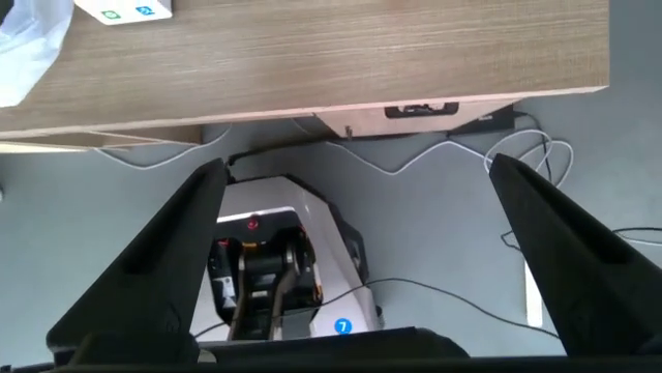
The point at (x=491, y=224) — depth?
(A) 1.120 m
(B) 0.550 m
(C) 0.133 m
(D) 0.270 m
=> (A)
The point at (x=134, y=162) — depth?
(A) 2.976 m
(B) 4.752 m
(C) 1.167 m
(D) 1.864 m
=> (C)
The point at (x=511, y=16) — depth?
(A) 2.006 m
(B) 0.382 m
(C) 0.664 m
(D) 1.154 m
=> (B)
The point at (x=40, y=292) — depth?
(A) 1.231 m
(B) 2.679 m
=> (A)
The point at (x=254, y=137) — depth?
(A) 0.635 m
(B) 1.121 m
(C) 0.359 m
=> (B)
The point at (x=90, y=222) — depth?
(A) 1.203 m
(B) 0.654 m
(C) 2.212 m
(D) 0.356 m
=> (A)
